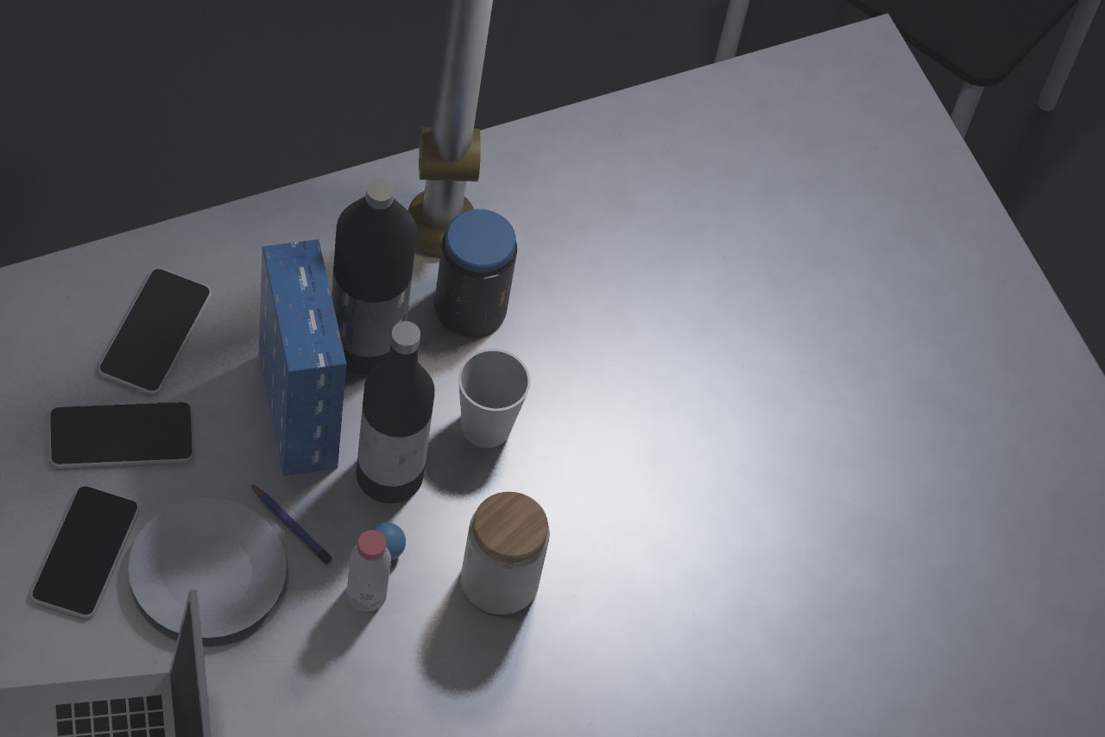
Find the distance between the bottle at pixel [395, 421] and the camera. Round it. Spell it out.

Two hundred ninety-five centimetres.

Find the distance between the box at pixel [301, 356] and the camera. Round it. Spell it out.

Two hundred ninety-three centimetres.

Find the distance between the jar at pixel [505, 552] and the camera. Round it. Spell it out.

Two hundred ninety-four centimetres.

Find the distance between the phone at pixel [85, 552] and the camera. Round it. Spell it out.

Three hundred three centimetres.

Find the distance between pixel [123, 480] and the camera. Round it. Spell it out.

Three hundred nine centimetres.

Find the distance between pixel [593, 166] and the camera. Round it. Spell it out.

Three hundred thirty-eight centimetres.

